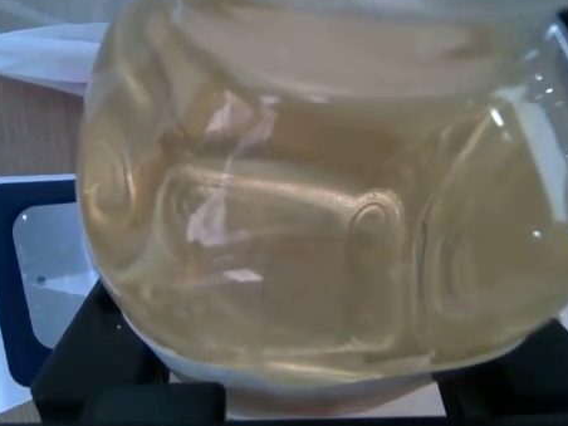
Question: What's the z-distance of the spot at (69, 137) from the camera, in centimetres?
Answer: 26.1

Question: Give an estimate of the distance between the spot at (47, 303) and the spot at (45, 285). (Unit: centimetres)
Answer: 0.8

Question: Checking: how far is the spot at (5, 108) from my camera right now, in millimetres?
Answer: 230

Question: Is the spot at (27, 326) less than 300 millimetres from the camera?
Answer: Yes.

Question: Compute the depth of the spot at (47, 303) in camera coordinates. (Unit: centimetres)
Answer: 17.0

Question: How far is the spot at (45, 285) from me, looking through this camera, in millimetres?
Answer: 171

